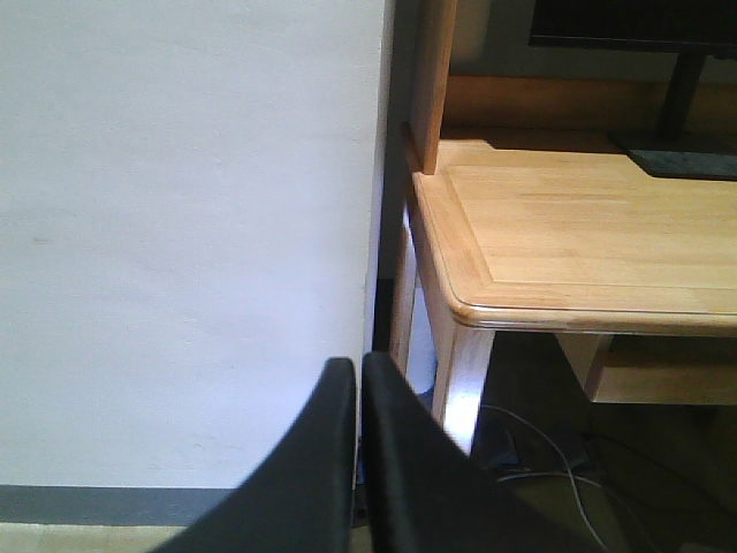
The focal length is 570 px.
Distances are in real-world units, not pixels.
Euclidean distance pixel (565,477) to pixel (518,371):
28 cm.
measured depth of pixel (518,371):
134 cm.
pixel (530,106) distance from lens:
86 cm.
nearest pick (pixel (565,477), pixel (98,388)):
Pixel (98,388).
